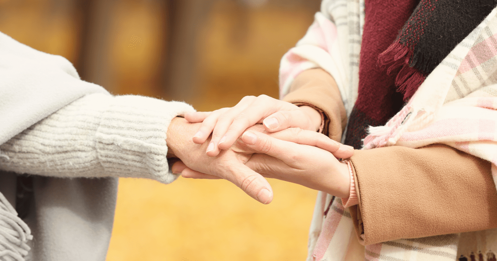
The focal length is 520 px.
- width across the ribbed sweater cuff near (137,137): 8 cm
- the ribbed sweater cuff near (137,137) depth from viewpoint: 50 cm
